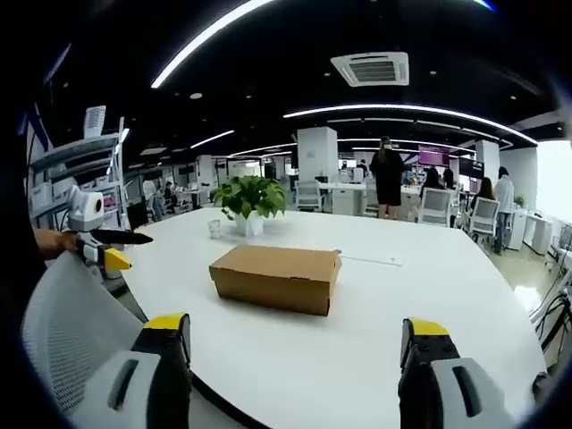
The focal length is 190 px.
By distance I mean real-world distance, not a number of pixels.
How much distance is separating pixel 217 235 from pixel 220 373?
78.1 cm

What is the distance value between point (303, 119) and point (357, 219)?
4717mm

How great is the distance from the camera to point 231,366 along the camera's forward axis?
253 mm

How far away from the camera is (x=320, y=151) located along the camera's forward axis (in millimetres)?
5367

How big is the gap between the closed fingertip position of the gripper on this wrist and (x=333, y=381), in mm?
213

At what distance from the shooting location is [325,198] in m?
3.701

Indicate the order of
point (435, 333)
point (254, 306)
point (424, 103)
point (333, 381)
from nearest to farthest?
point (435, 333) → point (333, 381) → point (254, 306) → point (424, 103)

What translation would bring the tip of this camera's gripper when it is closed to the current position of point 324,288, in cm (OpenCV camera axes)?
(5.0, 5.9, 22.9)

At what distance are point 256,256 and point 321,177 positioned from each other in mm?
5347

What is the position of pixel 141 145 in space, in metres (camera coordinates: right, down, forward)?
(-4.493, -2.504, 3.784)

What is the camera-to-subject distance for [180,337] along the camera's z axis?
7.2cm

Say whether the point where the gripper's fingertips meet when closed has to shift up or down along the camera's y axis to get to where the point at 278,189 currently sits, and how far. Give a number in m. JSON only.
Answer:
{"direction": "up", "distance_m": 0.256}

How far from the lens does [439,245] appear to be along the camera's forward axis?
66.8cm

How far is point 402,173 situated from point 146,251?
3163mm

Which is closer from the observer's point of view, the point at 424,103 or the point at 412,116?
the point at 424,103

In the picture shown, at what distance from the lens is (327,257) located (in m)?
0.452

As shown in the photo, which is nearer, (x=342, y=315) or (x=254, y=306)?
(x=342, y=315)

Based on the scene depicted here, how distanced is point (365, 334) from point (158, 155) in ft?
24.141

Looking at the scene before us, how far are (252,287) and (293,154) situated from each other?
5.779 metres

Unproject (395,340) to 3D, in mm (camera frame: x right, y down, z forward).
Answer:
(196, 214, 280)

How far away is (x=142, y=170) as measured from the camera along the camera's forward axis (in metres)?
4.641

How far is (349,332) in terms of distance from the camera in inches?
12.76

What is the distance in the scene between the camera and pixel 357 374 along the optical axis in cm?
22.7

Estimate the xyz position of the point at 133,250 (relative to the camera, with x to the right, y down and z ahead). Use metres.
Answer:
(-0.901, 0.116, 0.774)

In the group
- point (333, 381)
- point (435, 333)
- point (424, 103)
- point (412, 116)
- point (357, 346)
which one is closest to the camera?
point (435, 333)

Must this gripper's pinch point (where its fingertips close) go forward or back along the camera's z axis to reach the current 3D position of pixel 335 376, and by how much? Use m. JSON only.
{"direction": "forward", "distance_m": 0.103}

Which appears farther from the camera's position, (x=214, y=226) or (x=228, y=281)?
(x=214, y=226)
